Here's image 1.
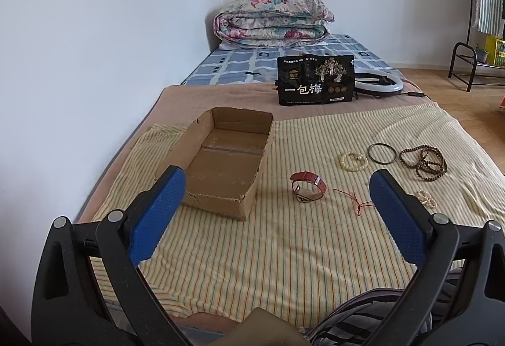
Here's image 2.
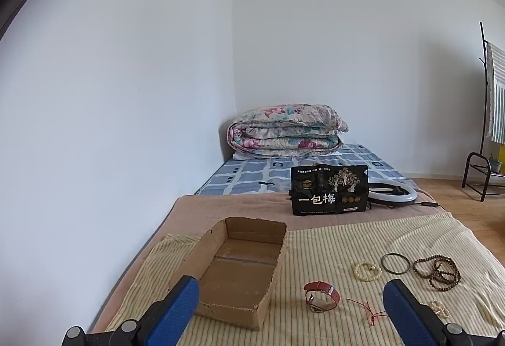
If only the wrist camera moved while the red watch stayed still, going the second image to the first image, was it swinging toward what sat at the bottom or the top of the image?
the bottom
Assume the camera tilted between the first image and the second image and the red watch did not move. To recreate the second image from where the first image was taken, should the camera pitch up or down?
up
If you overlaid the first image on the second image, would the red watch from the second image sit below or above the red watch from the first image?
below
